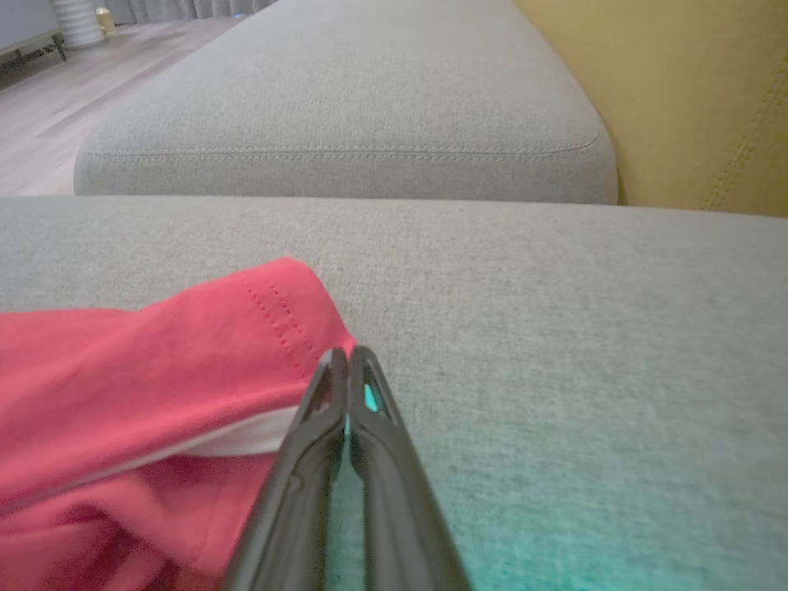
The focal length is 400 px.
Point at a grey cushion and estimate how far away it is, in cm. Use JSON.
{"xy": [402, 99], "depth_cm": 36.3}
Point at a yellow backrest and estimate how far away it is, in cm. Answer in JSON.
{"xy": [723, 80], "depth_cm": 26.5}
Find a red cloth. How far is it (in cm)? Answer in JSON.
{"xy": [56, 417], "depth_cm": 10.0}
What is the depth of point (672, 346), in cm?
11.9
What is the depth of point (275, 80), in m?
0.407
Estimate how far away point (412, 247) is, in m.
0.171
